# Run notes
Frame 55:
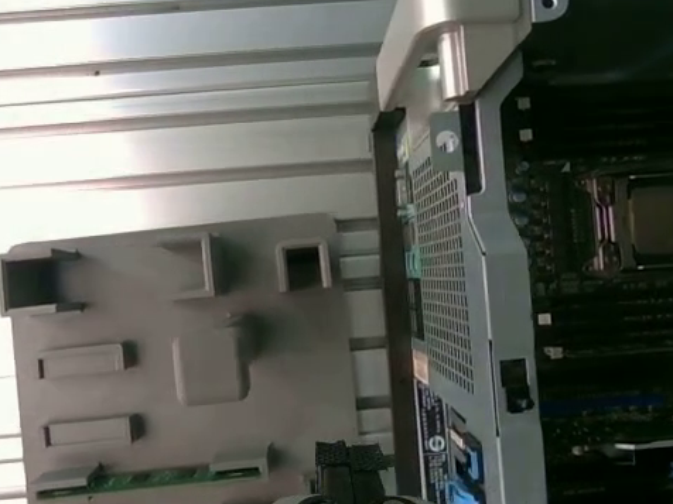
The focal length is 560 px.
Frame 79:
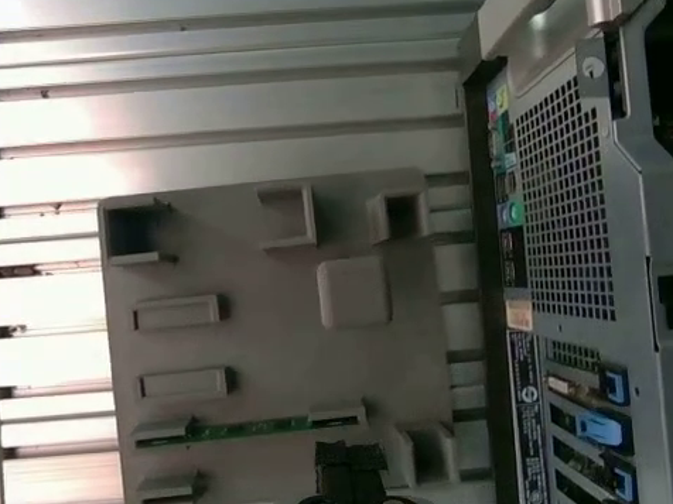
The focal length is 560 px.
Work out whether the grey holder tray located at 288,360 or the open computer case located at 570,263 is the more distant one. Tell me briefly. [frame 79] The farther one is the grey holder tray.
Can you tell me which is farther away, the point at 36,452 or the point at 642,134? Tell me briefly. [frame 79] the point at 36,452
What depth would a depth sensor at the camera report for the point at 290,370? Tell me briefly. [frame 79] 364 mm, roughly.
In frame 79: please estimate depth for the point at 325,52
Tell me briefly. The depth is 382 mm.
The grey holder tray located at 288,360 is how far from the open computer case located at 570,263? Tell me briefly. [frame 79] ~181 mm
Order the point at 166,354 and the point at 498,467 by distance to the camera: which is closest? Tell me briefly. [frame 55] The point at 498,467, I think.
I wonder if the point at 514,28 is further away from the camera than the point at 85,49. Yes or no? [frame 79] no
